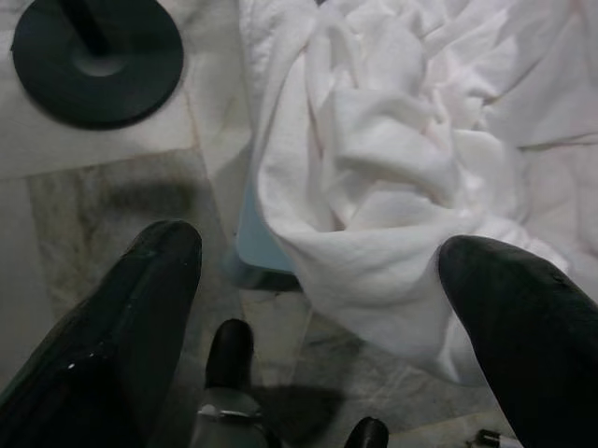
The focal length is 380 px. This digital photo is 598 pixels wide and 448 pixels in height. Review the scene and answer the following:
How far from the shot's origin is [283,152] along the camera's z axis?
123 millimetres

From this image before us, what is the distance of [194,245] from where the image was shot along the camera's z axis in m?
0.101

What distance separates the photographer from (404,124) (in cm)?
12.7

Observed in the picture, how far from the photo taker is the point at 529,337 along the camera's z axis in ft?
0.227

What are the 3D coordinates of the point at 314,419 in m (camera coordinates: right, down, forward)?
(0.025, 0.355, 0.675)

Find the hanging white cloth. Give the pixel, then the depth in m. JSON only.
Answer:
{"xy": [374, 187], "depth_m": 0.114}

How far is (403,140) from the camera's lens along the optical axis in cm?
11.9

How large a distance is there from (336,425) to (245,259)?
1.397ft

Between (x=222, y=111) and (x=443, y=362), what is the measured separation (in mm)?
725

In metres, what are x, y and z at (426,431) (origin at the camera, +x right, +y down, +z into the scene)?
(0.236, 0.391, 0.699)

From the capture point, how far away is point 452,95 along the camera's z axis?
15.2 centimetres

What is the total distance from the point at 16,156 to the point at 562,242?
0.849m

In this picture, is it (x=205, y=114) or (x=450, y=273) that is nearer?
(x=450, y=273)

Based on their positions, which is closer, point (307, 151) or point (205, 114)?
point (307, 151)

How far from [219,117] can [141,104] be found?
14.6 cm

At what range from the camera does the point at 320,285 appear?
11.2 cm

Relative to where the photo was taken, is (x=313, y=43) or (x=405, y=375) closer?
(x=313, y=43)

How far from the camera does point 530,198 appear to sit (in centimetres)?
14.0
